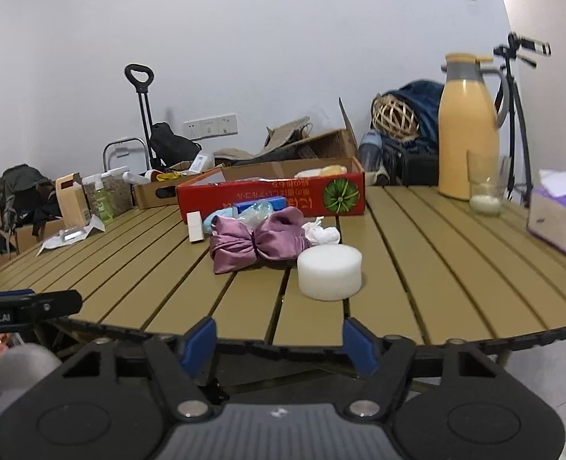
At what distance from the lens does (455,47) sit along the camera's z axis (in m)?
0.942

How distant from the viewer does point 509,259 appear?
0.887 ft

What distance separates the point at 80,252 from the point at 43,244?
0.240m

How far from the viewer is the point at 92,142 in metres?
1.296

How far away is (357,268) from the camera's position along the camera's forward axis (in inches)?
9.90

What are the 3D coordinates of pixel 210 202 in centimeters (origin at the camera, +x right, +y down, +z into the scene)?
(-12.4, -4.9, 49.3)

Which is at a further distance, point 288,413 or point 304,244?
point 304,244

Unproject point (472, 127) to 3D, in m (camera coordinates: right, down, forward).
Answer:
(0.358, -0.203, 0.449)

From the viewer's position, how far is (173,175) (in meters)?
0.718

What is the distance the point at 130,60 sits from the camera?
1.133m

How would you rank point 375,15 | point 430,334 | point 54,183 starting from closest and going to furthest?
point 430,334, point 375,15, point 54,183

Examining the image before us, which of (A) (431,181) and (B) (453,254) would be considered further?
(A) (431,181)

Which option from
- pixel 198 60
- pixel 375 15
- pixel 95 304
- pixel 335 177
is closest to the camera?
pixel 95 304

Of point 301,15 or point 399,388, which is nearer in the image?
point 399,388

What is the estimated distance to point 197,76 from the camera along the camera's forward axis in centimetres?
115.1

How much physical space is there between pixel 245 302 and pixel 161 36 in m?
1.407

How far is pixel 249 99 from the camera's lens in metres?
1.167

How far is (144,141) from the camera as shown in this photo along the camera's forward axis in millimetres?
1237

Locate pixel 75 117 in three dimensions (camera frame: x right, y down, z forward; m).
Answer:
(-1.149, -0.662, 1.246)

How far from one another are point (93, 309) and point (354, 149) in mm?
783

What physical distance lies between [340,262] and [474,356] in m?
0.180

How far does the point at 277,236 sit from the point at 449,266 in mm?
189

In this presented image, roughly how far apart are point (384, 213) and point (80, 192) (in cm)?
72.0
